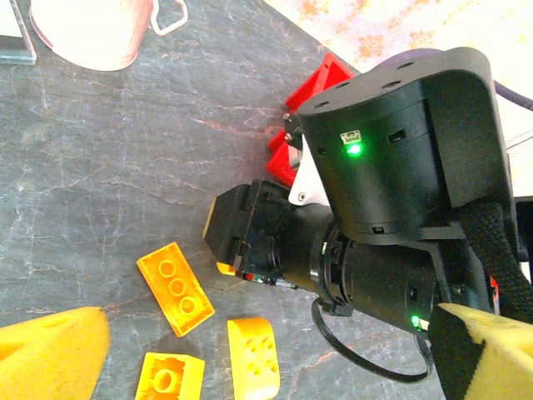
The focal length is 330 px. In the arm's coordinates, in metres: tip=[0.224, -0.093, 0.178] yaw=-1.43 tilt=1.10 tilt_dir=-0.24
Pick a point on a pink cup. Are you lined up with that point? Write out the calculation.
Pink cup: pixel (95, 33)
Going straight down, the gripper lands at: (116, 359)
Error right in the image ~ -0.078 m
Error up in the image ~ 0.235 m
Image right, in the arm's axes = (cos(yaw), sin(yaw)) = (cos(-1.43), sin(-1.43)) = (0.140, -0.990)
Image up, in the arm's axes = (-sin(yaw), cos(yaw)) = (0.990, 0.140)
Move = error right * image right + error up * image up = -0.078 * (0.140, -0.990) + 0.235 * (0.990, 0.140) = (0.222, 0.110) m
Target = tip + move = (0.224, -0.093) + (0.222, 0.110) = (0.446, 0.017) m
Distance to move = sqrt(0.222**2 + 0.110**2) = 0.248 m
Lined up (within 0.02 m)? 0.248 >= 0.02, so no
